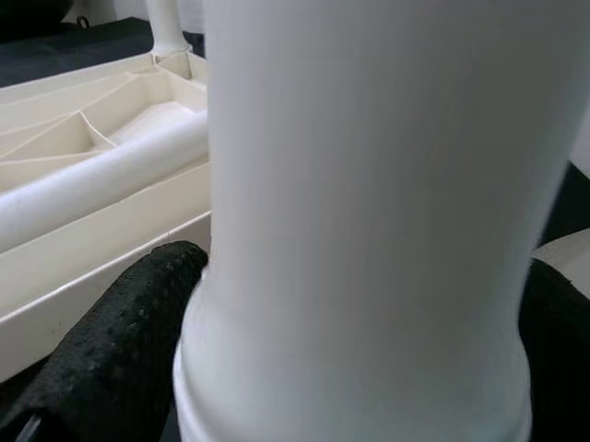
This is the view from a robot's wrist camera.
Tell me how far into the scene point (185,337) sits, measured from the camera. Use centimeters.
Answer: 7.0 cm
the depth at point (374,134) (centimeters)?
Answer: 4.9 cm
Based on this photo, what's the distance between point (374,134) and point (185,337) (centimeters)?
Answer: 5.0 cm
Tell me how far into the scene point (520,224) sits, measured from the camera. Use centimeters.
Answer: 6.1 cm
